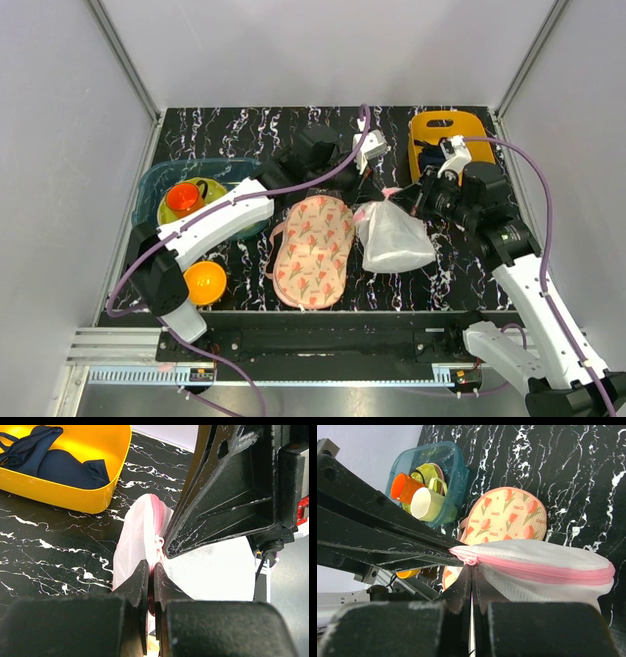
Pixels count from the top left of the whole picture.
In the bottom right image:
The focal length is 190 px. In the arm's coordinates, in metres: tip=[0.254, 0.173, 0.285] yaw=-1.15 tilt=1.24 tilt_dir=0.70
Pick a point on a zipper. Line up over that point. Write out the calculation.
Zipper: pixel (549, 570)
Going straight down, the gripper lands at: (563, 583)
Gap right in the picture ≈ 0.053 m, after correcting for the viewing angle (in raw pixels, the point is left of the landing spot)
Gap up in the picture ≈ -0.005 m, after correcting for the viewing angle (in raw pixels, the point is above the landing spot)
Picture right, in the arm's axes = (cos(yaw), sin(yaw)) = (cos(-1.15), sin(-1.15)) = (0.408, -0.913)
Picture up, in the arm's axes = (-sin(yaw), cos(yaw)) = (0.913, 0.408)
Move = gap right * picture right + gap up * picture up = 0.053 * (0.408, -0.913) + (-0.005) * (0.913, 0.408) = (0.017, -0.050) m
New position = tip + move = (0.254, 0.173) + (0.017, -0.050) = (0.271, 0.123) m
Length of the move = sqrt(0.017^2 + (-0.050)^2) = 0.053 m
Lined up before the move (within 0.02 m)? 0.053 >= 0.02, so no
